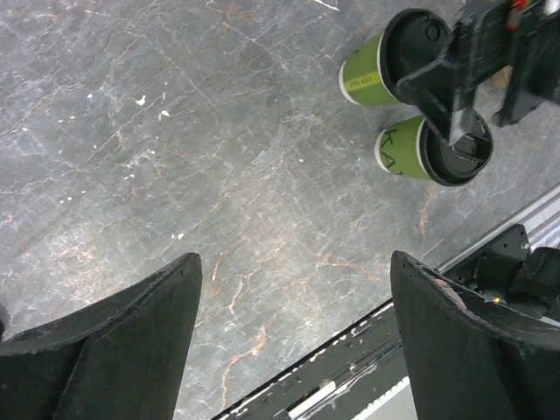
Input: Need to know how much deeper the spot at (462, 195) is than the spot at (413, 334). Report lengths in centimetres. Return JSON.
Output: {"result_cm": 42.7}
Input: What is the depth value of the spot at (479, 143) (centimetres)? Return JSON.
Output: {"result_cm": 39.0}
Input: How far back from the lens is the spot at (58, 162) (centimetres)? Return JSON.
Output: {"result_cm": 37.0}
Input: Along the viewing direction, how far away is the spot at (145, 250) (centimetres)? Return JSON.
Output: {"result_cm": 40.3}
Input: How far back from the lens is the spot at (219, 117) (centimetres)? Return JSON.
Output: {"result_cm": 41.6}
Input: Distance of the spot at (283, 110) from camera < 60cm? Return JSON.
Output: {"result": true}
